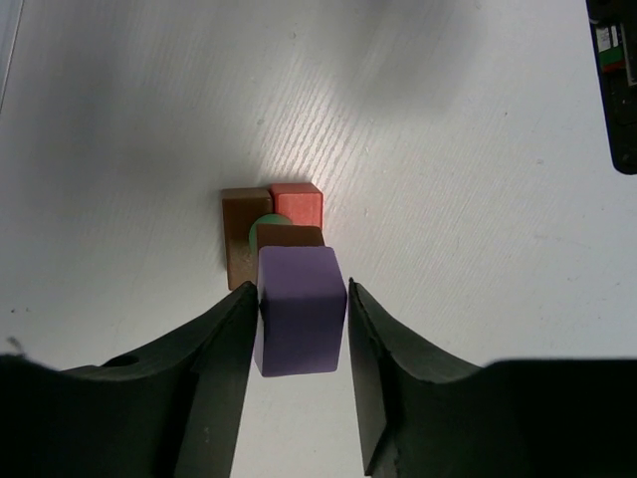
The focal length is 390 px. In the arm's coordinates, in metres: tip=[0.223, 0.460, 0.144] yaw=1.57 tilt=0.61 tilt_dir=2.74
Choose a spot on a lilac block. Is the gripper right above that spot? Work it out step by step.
Lilac block: pixel (302, 288)
Spot straight below the gripper: (302, 288)
Error right in the picture ≈ -0.002 m
Error up in the picture ≈ 0.005 m
Picture right, in the arm's axes = (cos(yaw), sin(yaw)) = (cos(1.57), sin(1.57)) = (0.001, 1.000)
Picture up, in the arm's axes = (-sin(yaw), cos(yaw)) = (-1.000, 0.001)
Move = error right * picture right + error up * picture up = -0.002 * (0.001, 1.000) + 0.005 * (-1.000, 0.001) = (-0.005, -0.002) m
Target = tip + move = (0.223, 0.460) + (-0.005, -0.002) = (0.218, 0.458) m
Length of the move = sqrt((-0.005)^2 + (-0.002)^2) = 0.005 m
Lined up (within 0.02 m)? 0.005 < 0.02, so yes
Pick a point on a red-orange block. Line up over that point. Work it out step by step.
Red-orange block: pixel (297, 199)
Spot straight below the gripper: (302, 288)
Error right in the picture ≈ 0.019 m
Error up in the picture ≈ 0.013 m
Picture right, in the arm's axes = (cos(yaw), sin(yaw)) = (cos(1.57), sin(1.57)) = (0.001, 1.000)
Picture up, in the arm's axes = (-sin(yaw), cos(yaw)) = (-1.000, 0.001)
Move = error right * picture right + error up * picture up = 0.019 * (0.001, 1.000) + 0.013 * (-1.000, 0.001) = (-0.013, 0.019) m
Target = tip + move = (0.223, 0.460) + (-0.013, 0.019) = (0.210, 0.479) m
Length of the move = sqrt((-0.013)^2 + 0.019^2) = 0.023 m
Lined up before the move (within 0.02 m)? 0.023 >= 0.02, so no
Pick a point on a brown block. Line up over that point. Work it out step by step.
Brown block: pixel (271, 234)
Spot straight below the gripper: (302, 288)
Error right in the picture ≈ -0.007 m
Error up in the picture ≈ 0.013 m
Picture right, in the arm's axes = (cos(yaw), sin(yaw)) = (cos(1.57), sin(1.57)) = (0.001, 1.000)
Picture up, in the arm's axes = (-sin(yaw), cos(yaw)) = (-1.000, 0.001)
Move = error right * picture right + error up * picture up = -0.007 * (0.001, 1.000) + 0.013 * (-1.000, 0.001) = (-0.013, -0.007) m
Target = tip + move = (0.223, 0.460) + (-0.013, -0.007) = (0.210, 0.453) m
Length of the move = sqrt((-0.013)^2 + (-0.007)^2) = 0.015 m
Lined up before the move (within 0.02 m)? 0.015 < 0.02, so yes
